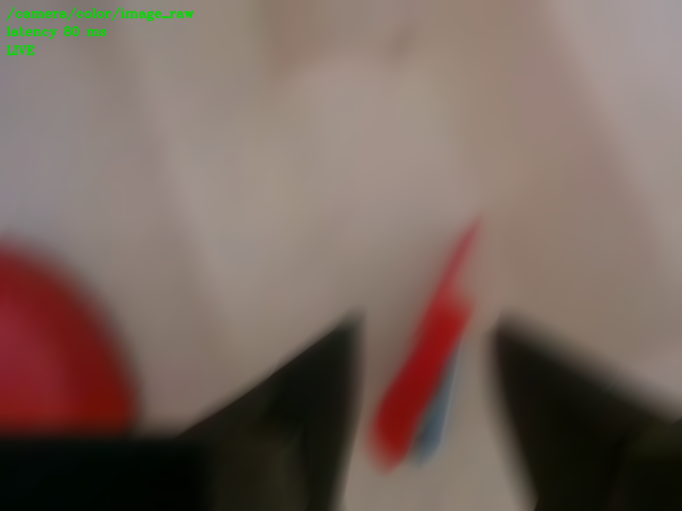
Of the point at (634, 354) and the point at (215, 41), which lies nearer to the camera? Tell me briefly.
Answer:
It looks like the point at (634, 354) is nearer.
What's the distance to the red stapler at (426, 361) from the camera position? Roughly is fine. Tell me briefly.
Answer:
It's roughly 14 cm from the lens.
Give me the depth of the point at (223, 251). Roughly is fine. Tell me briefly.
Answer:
It's about 16 cm away.
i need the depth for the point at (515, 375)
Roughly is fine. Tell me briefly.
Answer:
Approximately 9 cm.
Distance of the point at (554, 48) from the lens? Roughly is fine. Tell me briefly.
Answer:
Somewhere near 16 cm.
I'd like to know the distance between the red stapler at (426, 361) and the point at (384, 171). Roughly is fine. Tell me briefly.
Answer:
It's about 7 cm.
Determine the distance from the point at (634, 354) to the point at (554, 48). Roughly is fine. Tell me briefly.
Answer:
About 11 cm, straight-line.
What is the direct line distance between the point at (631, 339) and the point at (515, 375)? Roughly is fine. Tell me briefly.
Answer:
Estimated: 8 cm.
